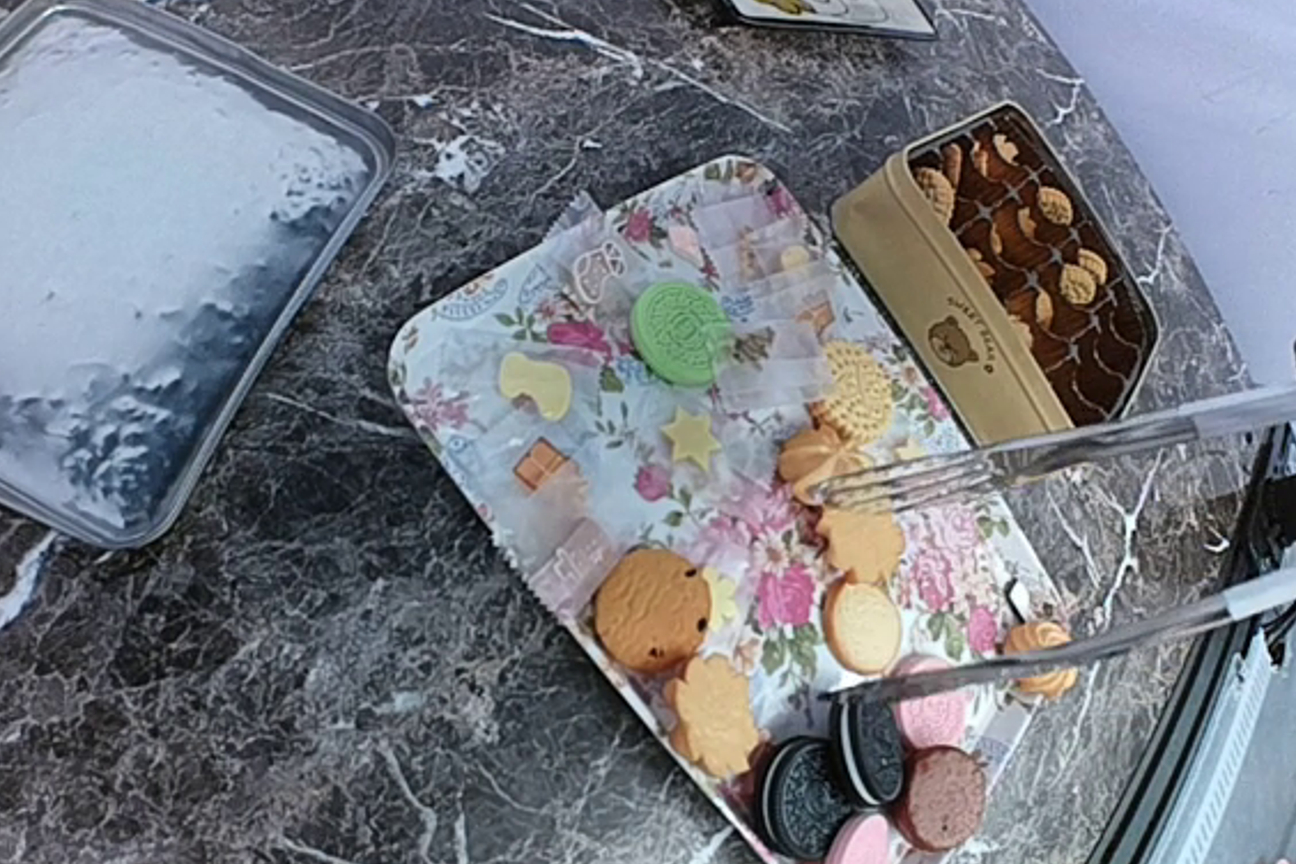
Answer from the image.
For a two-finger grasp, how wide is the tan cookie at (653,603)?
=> approx. 39 mm
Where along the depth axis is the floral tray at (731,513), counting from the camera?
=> approx. 297 mm
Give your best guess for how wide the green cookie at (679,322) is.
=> approx. 36 mm
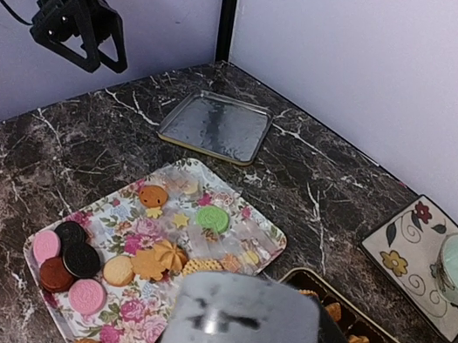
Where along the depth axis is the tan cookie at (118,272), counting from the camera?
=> approx. 309 mm
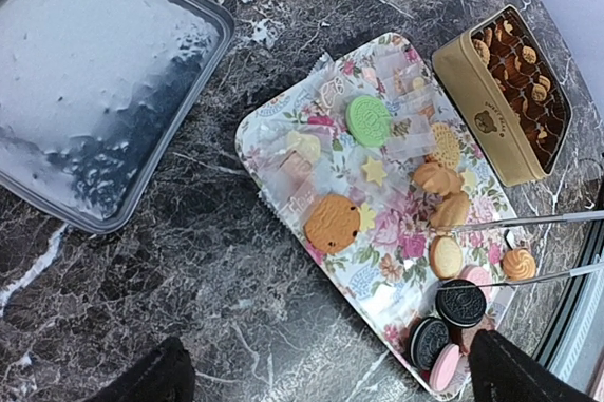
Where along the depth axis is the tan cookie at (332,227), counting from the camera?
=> approx. 252 mm
